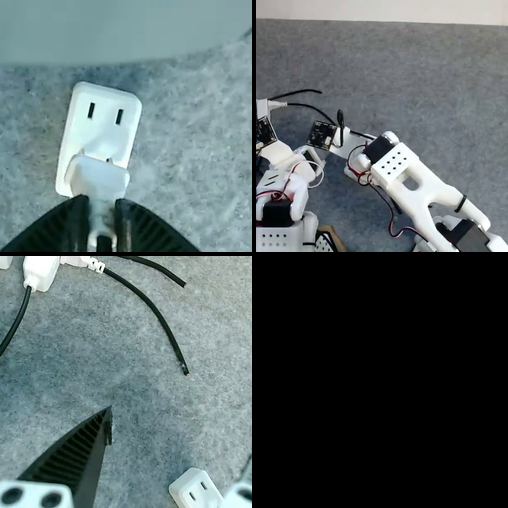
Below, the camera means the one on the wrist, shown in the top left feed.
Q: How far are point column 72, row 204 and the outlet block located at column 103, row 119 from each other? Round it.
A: 5 centimetres
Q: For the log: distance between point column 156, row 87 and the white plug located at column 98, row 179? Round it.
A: 5 centimetres
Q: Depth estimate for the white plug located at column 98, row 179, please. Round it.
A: 14 centimetres
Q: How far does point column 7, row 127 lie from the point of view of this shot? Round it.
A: 16 centimetres
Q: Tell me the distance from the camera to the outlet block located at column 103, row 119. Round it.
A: 16 centimetres
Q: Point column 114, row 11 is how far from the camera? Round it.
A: 16 centimetres
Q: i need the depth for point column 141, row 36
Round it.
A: 16 centimetres
